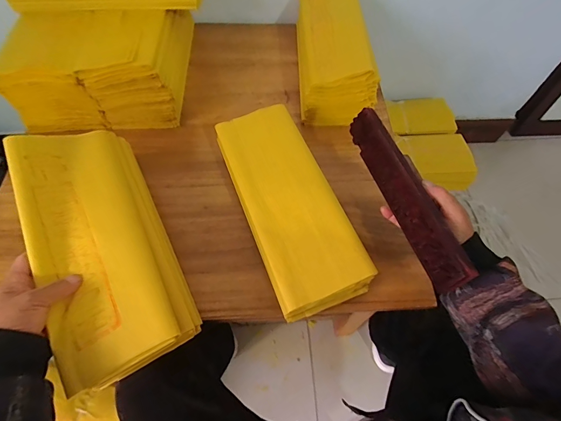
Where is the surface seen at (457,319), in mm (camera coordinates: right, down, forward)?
(207, 127, 378)

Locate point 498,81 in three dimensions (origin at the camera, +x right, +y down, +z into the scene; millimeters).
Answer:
(688, -407, 1017)

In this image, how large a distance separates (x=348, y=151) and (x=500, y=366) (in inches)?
15.19

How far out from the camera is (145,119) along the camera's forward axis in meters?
0.60

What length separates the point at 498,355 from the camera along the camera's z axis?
1.119ft

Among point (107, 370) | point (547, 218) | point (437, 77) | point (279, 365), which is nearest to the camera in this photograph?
point (107, 370)

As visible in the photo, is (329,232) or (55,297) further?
(329,232)

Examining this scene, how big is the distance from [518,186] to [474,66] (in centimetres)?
54.2

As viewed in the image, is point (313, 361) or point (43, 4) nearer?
point (43, 4)

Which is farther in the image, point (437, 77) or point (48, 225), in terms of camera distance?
point (437, 77)

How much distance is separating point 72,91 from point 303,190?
1.311 feet

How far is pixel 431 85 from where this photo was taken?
108.8 centimetres

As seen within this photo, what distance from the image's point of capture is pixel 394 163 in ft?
1.32

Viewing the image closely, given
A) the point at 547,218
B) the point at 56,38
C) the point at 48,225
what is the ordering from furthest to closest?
the point at 547,218, the point at 56,38, the point at 48,225

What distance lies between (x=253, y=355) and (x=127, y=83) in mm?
673

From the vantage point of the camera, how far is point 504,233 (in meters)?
1.01

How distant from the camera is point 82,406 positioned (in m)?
0.71

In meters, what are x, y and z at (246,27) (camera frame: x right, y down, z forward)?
(-0.080, -0.438, 0.801)

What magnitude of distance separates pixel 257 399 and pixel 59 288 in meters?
0.61

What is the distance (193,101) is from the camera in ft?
2.15

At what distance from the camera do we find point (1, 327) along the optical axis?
305 mm

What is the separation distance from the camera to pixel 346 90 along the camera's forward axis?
578mm

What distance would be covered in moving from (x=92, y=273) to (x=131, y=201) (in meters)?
0.10
